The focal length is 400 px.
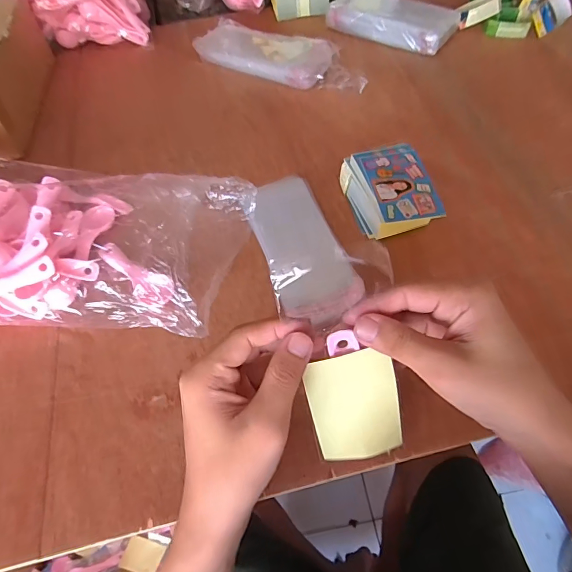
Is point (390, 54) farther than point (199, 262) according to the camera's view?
Yes

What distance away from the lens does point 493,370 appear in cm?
22.3

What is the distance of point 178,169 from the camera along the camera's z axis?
52.9cm

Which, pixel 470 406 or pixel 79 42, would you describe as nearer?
pixel 470 406

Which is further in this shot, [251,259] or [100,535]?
[251,259]

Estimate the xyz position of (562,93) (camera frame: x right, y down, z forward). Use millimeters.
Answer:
(403, -281, 589)

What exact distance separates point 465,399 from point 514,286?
0.728ft

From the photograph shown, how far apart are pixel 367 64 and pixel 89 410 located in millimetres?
627

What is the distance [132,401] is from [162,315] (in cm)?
8.9

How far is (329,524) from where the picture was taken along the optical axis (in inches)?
44.62

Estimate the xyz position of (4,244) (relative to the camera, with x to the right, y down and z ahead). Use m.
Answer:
(-0.288, -0.042, 0.414)

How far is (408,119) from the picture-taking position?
1.844 feet

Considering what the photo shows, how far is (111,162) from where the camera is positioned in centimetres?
52.9

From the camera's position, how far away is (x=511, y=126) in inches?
21.12

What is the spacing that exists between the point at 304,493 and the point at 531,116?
3.469 feet

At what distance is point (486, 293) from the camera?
239 mm

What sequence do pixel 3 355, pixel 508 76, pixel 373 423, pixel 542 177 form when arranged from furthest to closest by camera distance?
1. pixel 508 76
2. pixel 542 177
3. pixel 3 355
4. pixel 373 423

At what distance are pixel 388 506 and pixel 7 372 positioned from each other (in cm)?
68.5

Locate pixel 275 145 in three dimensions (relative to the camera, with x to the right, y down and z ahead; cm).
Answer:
(-1.4, -19.1, 54.7)

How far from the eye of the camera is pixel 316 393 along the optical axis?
0.276 metres

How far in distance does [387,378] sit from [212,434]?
12.1 centimetres

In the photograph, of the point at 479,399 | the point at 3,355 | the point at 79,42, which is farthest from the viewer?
the point at 79,42

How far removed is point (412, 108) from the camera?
57.4 centimetres
